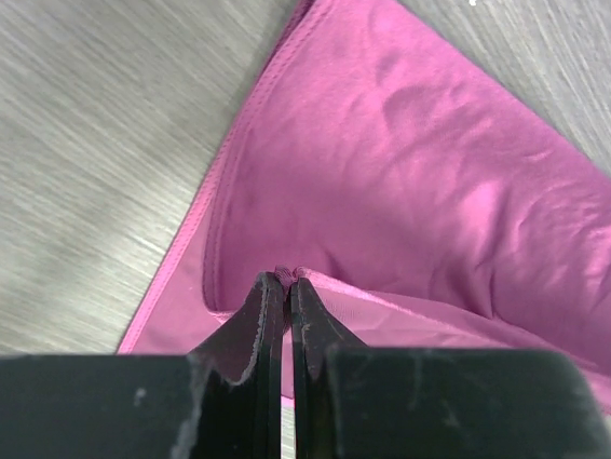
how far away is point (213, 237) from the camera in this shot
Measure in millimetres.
225 millimetres
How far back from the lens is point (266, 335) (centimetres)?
9.2 centimetres
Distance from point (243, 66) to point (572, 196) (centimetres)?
23.1 centimetres
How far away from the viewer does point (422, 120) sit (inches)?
9.1 inches
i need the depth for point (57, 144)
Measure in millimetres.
185 millimetres
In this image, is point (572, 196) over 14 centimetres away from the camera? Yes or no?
yes
